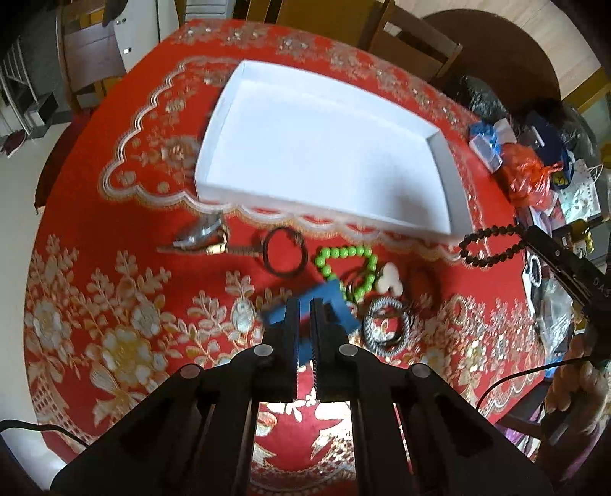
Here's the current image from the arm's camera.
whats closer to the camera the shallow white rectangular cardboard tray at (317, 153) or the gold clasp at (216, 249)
The gold clasp
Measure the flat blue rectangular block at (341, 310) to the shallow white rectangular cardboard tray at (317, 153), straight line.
17.0 centimetres
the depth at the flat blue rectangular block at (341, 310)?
17.9 centimetres
